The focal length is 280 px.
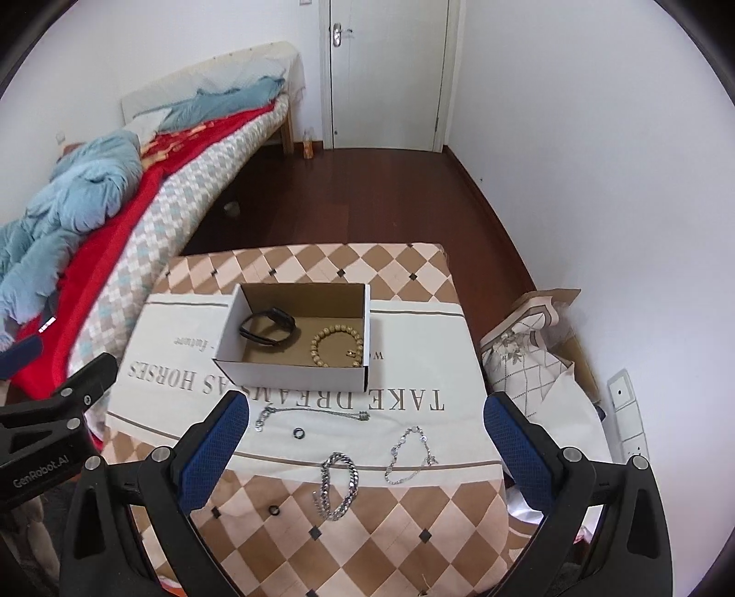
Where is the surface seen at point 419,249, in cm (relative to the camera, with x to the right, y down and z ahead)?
(10.2, -11.9, 52.0)

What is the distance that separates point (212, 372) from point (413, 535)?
336 millimetres

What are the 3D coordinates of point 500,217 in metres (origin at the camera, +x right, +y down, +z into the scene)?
(0.680, -0.479, 1.262)

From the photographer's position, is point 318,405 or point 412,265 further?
point 412,265

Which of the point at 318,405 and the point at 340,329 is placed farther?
the point at 340,329

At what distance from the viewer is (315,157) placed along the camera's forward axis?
1870 mm

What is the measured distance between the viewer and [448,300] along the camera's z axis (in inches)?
17.49

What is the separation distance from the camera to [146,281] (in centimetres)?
49.2

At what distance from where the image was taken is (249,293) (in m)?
0.377

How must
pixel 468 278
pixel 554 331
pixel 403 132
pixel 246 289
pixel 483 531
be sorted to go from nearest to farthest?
pixel 483 531, pixel 246 289, pixel 554 331, pixel 468 278, pixel 403 132

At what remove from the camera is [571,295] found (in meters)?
0.653

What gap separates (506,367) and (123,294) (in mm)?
904

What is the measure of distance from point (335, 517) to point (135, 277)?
0.608m

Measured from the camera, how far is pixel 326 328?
402 mm

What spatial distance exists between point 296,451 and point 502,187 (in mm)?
1418

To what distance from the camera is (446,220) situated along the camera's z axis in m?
1.368

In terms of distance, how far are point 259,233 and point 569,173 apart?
1.345 metres

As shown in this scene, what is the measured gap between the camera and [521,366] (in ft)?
2.079

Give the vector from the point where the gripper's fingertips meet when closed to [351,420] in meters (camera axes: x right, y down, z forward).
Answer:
(-0.018, 0.096, 0.197)

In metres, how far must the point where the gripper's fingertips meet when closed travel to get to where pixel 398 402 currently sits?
0.228

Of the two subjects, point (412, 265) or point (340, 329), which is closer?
point (340, 329)

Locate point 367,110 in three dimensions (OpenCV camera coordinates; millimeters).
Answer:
(13, -1500, 1720)

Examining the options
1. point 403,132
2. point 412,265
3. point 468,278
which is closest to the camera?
point 412,265

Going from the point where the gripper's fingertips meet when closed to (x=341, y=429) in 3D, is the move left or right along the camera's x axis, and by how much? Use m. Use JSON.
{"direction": "left", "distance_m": 0.030}

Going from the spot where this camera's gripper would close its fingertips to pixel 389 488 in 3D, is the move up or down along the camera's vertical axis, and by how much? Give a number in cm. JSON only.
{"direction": "down", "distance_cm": 16.3}

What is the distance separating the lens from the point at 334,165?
5.768 ft

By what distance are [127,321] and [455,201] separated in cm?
160.6
